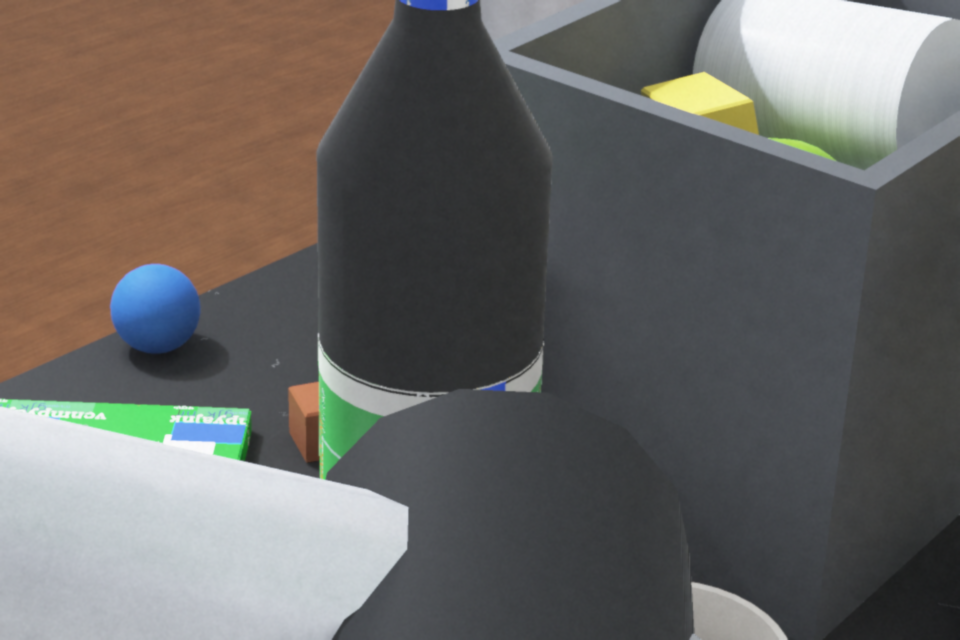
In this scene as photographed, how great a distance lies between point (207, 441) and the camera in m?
0.996

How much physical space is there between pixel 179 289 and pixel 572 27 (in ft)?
0.886

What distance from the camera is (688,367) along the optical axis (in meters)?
0.877

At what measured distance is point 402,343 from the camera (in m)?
0.761

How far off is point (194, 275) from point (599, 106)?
2335 mm

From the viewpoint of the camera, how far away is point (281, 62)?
12.705ft

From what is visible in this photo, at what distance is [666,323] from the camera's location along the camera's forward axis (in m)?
0.876

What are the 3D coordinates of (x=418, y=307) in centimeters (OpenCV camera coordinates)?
(-2.2, -0.5, 75.2)

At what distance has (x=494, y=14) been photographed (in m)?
2.902

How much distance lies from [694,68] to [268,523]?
0.630 m

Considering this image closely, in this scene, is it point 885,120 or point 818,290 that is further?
point 885,120

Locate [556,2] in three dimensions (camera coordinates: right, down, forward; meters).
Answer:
(0.107, -0.443, 2.882)

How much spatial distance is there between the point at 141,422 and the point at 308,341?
128 mm

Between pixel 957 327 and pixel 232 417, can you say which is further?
pixel 232 417

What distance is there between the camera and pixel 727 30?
994mm

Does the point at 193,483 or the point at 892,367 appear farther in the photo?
the point at 892,367

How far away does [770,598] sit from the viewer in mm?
897
